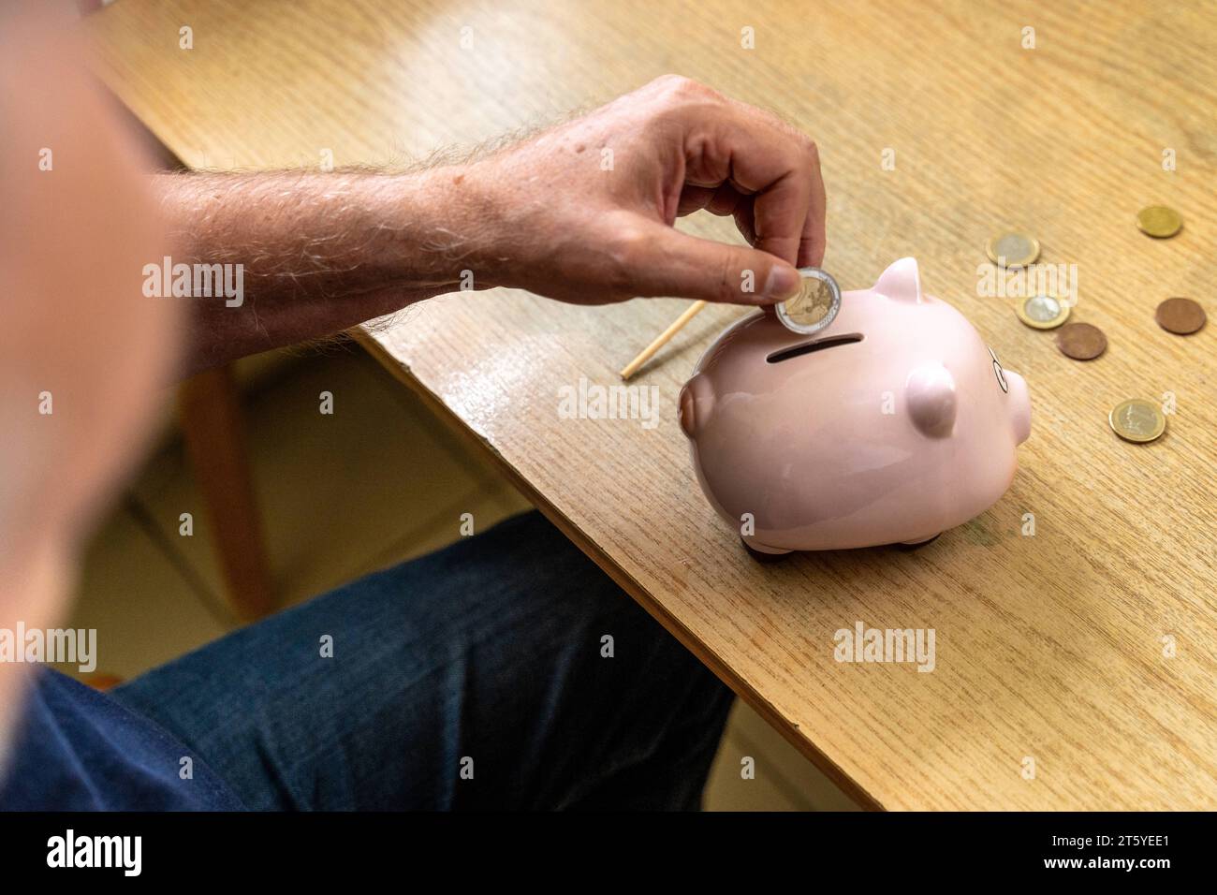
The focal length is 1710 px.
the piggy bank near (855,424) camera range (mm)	658
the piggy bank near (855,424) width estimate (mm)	99
